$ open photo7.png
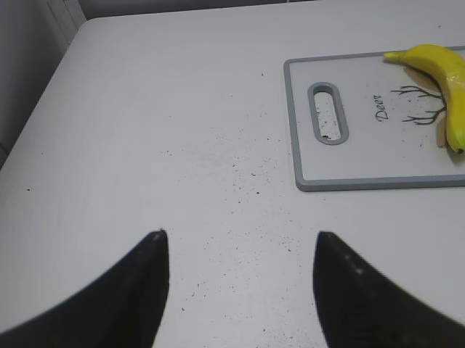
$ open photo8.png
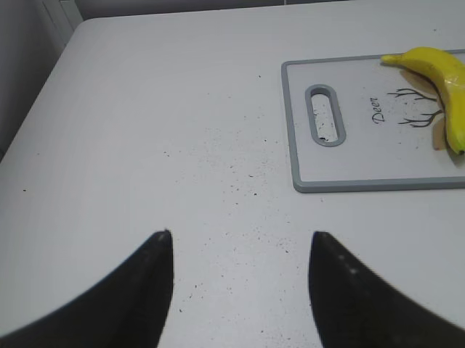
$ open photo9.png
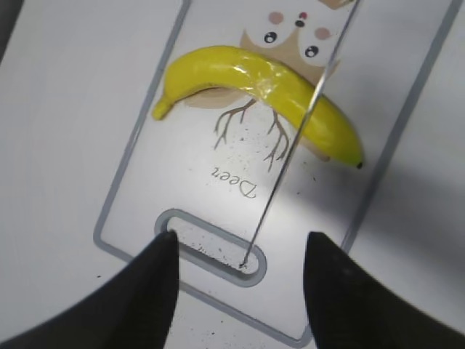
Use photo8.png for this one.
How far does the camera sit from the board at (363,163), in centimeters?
About 39.8 centimeters.
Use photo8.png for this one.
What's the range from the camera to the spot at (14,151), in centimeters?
About 46.4 centimeters.
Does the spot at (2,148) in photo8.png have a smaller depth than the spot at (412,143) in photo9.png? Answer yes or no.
No.
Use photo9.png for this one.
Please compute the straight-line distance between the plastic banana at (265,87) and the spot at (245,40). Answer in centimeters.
About 6.5 centimeters.
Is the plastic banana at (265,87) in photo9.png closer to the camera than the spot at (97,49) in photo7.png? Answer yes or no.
Yes.
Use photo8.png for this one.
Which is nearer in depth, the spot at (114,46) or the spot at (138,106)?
The spot at (138,106).
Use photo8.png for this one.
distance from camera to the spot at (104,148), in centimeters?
About 45.4 centimeters.
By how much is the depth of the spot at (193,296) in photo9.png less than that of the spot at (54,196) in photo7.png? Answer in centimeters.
8.0 centimeters.
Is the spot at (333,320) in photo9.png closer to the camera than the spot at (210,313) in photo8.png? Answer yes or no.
Yes.
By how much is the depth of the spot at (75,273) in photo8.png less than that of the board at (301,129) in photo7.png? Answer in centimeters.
8.3 centimeters.
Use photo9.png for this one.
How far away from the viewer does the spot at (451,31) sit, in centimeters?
About 28.7 centimeters.
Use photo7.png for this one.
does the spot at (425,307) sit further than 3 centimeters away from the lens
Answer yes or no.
Yes.
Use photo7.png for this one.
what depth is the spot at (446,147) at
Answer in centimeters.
About 39.6 centimeters.
